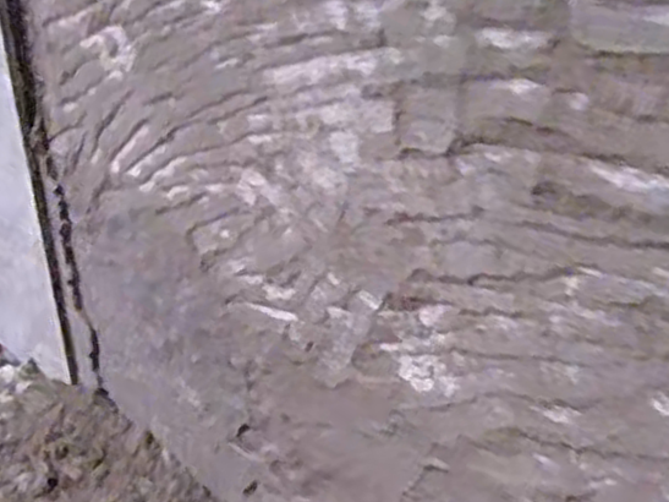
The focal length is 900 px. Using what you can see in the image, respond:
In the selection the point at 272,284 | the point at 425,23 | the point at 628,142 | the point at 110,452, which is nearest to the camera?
the point at 628,142

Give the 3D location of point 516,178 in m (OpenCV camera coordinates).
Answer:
(0.078, -0.031, 0.385)

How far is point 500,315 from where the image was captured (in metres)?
0.437

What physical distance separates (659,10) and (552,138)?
0.232ft

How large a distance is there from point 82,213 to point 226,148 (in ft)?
0.730

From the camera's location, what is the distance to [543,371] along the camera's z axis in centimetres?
43.7

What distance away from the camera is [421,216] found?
43.8cm

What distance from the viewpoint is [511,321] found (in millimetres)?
434

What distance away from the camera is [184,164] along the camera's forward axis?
57.3 centimetres

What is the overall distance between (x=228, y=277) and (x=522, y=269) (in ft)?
0.824

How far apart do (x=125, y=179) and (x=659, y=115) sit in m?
0.409

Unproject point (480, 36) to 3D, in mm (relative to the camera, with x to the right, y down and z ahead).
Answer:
(59, -87, 364)

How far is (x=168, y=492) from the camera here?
797 millimetres

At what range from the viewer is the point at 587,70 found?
33.7 centimetres

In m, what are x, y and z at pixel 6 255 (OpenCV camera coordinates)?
(-0.377, 0.005, 1.036)

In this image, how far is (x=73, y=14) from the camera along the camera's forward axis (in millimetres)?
576

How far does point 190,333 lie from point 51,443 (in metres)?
0.235

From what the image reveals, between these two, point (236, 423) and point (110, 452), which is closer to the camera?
point (236, 423)

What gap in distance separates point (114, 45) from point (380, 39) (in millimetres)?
226

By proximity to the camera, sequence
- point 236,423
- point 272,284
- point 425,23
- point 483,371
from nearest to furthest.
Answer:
point 425,23, point 483,371, point 272,284, point 236,423

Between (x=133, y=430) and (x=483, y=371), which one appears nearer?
(x=483, y=371)

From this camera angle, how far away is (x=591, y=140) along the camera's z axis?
35.2 centimetres
